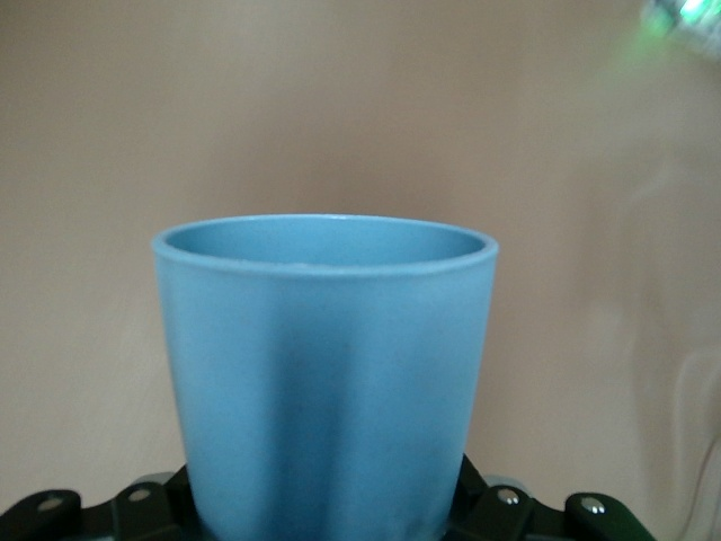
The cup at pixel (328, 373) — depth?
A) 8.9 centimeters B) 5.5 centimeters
A)
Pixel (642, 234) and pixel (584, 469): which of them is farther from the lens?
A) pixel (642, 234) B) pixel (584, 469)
A)
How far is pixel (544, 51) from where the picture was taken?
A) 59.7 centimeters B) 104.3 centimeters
A)
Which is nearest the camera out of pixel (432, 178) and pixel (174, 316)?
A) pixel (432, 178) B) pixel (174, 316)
B)
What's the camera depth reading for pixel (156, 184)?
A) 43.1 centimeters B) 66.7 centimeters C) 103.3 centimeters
A)
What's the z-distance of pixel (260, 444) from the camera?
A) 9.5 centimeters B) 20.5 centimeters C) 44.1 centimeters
A)
